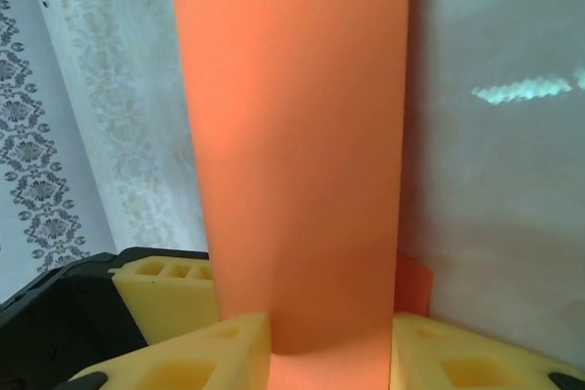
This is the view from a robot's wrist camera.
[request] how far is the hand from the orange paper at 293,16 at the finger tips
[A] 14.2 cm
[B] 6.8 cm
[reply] [B] 6.8 cm
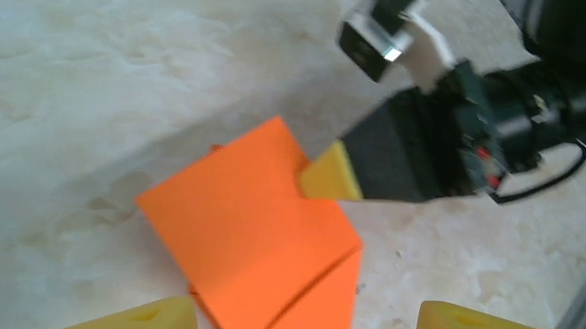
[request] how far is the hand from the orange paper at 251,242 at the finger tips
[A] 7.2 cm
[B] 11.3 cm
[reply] [B] 11.3 cm
